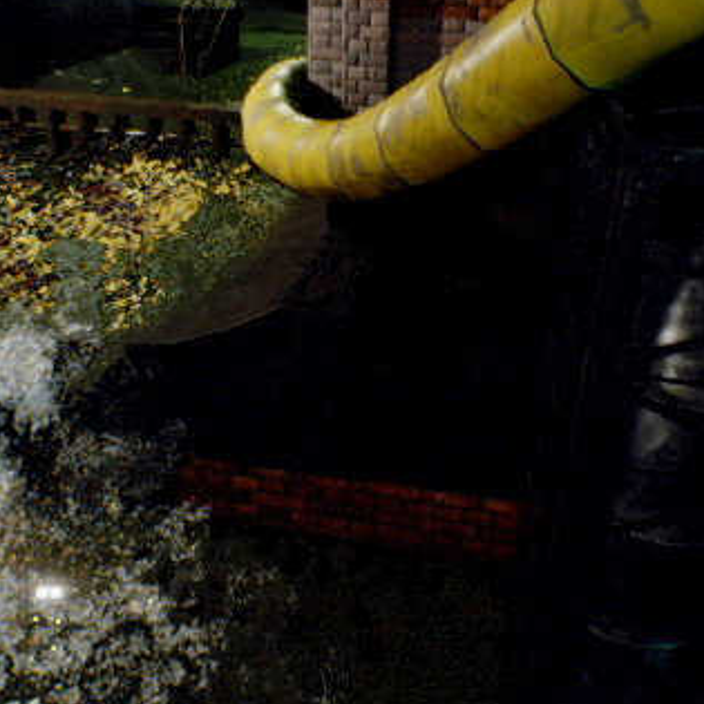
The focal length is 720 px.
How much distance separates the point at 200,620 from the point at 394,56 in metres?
3.99

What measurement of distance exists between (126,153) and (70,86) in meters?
2.72

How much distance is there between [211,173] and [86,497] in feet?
9.40

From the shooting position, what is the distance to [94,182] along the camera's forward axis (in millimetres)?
6238

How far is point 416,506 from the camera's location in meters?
4.00

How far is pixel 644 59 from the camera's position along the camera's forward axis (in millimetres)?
1897

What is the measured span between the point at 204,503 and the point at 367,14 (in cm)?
334

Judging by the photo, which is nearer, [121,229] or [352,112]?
[352,112]

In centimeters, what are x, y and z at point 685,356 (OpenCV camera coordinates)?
(104, 0, 221)

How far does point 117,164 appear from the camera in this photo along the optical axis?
6064mm

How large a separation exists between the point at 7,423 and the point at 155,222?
1.81 meters

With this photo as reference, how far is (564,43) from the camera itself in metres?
1.95

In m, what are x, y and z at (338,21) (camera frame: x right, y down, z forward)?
(-0.10, -2.39, 4.87)

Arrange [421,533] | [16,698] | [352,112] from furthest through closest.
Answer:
[16,698], [352,112], [421,533]

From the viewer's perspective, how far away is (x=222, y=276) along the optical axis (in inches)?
169

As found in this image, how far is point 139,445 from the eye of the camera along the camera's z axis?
13.3 feet

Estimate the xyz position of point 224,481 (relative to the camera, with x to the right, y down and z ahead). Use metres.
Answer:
(-0.71, 0.70, 4.19)

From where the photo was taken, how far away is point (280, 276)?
12.7ft

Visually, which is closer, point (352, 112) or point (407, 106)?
point (407, 106)

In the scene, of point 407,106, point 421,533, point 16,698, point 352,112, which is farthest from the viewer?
point 16,698

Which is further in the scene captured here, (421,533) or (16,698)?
(16,698)

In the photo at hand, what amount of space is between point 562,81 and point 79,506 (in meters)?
4.07

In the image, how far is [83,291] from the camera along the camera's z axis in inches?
188
